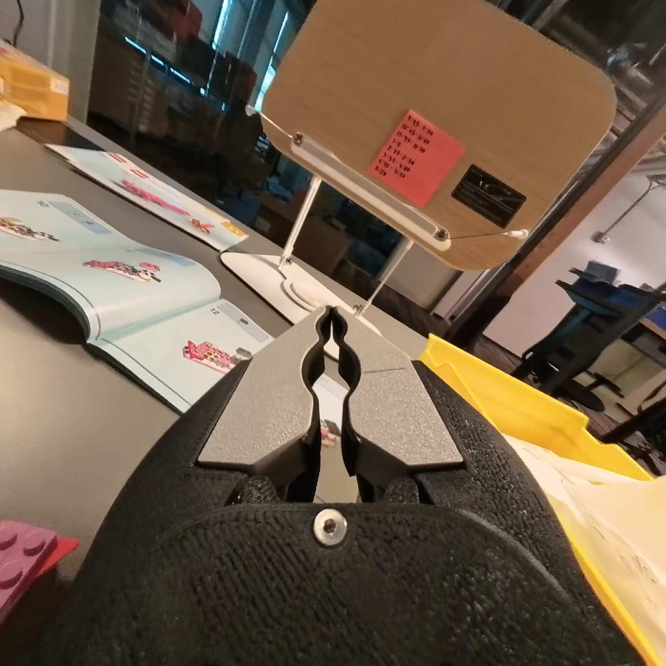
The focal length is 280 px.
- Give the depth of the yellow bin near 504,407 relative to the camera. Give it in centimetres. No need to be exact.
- ~26cm
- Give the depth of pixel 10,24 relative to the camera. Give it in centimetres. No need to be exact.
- ~211cm
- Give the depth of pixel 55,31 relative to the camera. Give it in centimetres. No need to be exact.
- ~216cm
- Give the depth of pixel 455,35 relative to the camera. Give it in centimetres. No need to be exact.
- ~30cm
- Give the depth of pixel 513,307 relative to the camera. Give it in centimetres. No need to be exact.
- ~451cm
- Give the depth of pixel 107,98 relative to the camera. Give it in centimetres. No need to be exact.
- ~275cm
